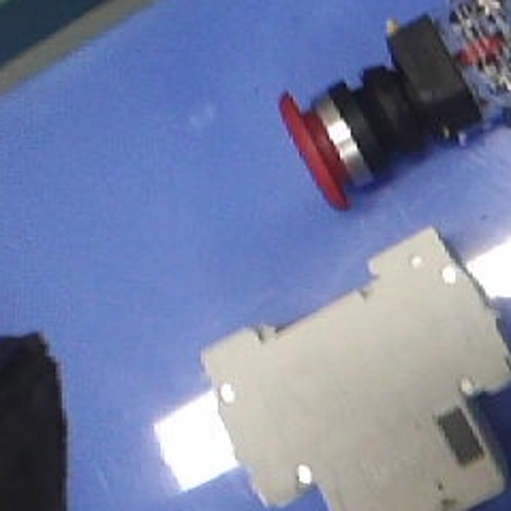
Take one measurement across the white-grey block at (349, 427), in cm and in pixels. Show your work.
Physical span: about 7.6 cm
Opposite edges: (250, 482), (505, 342)
Apparent span = sqrt((505 - 250)^2 + (482 - 342)^2) = 291 px
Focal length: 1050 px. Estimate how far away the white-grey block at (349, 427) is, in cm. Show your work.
Depth = focal length * physical span / apparent span = 1050 * 7.6 / 291 = 27.4 cm
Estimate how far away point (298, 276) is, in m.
0.318
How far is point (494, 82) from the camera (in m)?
0.289
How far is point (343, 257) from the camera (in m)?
0.316
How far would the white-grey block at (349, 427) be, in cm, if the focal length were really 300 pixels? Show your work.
Depth = focal length * physical span / apparent span = 300 * 7.6 / 291 = 7.8 cm
